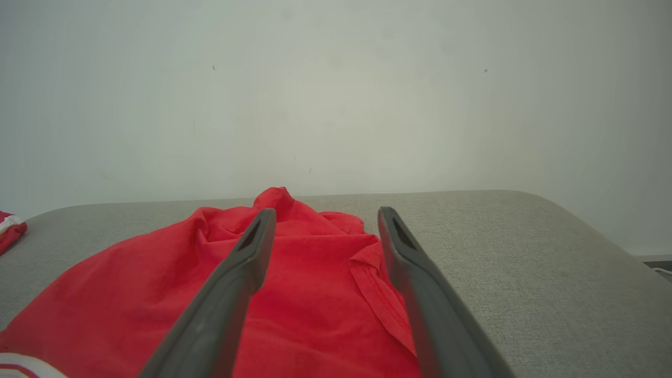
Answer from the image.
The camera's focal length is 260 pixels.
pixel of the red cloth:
[315, 284]
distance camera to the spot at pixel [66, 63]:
550 millimeters.
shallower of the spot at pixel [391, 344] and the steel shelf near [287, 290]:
No steel shelf visible.
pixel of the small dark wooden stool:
Not visible.
